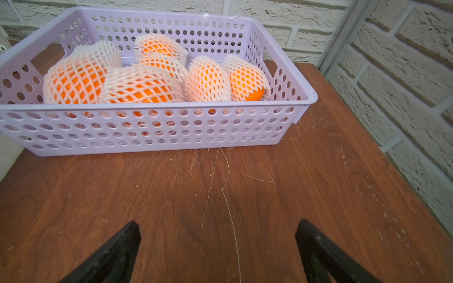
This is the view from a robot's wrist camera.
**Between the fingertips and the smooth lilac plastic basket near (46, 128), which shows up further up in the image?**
The smooth lilac plastic basket near (46, 128).

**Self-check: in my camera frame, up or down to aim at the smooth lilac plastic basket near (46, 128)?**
Up.

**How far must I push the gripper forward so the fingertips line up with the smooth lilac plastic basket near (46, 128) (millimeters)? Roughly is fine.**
80mm.

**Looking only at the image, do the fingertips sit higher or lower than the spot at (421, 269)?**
Higher.

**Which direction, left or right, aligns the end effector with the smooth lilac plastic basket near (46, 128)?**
Left.

